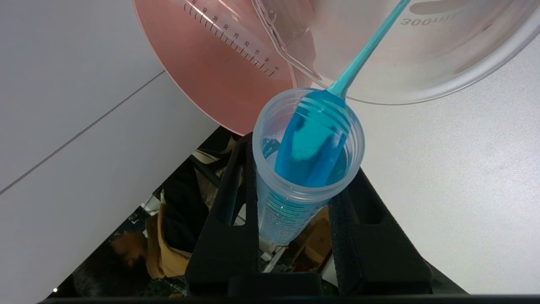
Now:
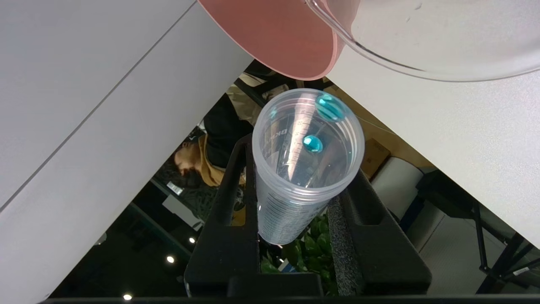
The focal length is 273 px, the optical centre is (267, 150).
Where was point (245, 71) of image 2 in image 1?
[199, 148]
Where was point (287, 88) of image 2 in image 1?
hidden
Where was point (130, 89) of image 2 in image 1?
[74, 154]
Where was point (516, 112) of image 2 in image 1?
[448, 170]
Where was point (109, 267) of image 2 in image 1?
out of view
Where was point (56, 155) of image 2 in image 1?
out of view
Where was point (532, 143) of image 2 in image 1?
[466, 198]
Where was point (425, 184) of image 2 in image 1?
hidden
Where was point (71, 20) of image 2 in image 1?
[22, 75]
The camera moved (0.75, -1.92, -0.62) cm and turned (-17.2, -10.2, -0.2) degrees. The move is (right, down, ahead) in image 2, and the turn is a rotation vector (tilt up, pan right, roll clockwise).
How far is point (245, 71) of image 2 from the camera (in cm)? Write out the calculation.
Same point in image 1: (199, 148)
Lens distortion: small
Without the rotation = (199, 148) rotated by (17.2, 10.2, 0.2) degrees = (247, 64)
Shift in y = 64 - 71 = -7 px, too small to triangulate
Depth by eye ≈ 95.2 cm
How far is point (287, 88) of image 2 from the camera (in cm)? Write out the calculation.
Same point in image 1: hidden, so can't triangulate
Depth by eye ≈ 105.9 cm
